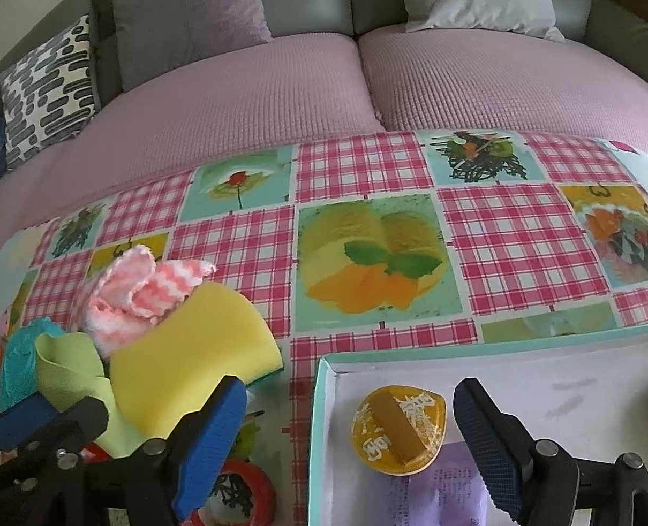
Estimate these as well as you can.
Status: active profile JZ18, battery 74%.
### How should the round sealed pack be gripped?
Gently, by its sides

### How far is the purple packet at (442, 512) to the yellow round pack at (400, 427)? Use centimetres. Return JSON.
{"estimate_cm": 5.3}

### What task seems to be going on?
Sorting or packing items in a tray

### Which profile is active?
The active profile is JZ18.

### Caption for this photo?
Robot grippers over a checked tablecloth

